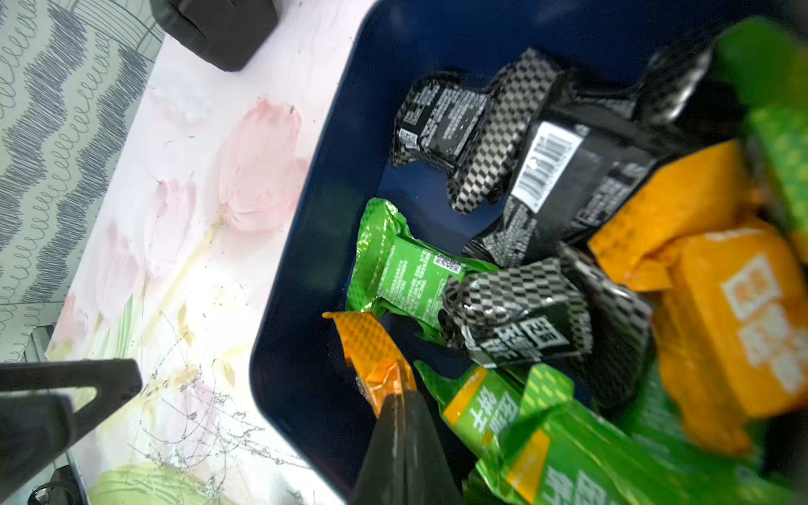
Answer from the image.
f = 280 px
Planning a pinch grasp on the black packet near [514, 314]: how wide is it? Answer in cm. Round it. Leave out the unit.
Answer: 4
